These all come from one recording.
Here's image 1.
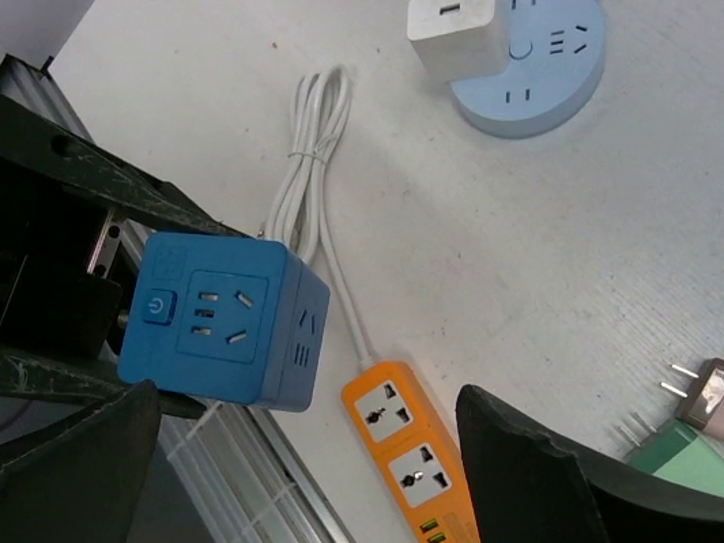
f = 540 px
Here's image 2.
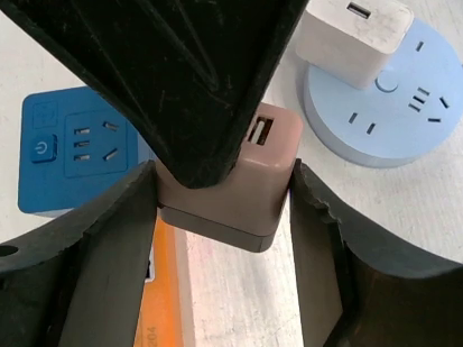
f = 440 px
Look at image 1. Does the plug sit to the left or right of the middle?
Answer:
left
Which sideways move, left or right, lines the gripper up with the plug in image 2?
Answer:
right
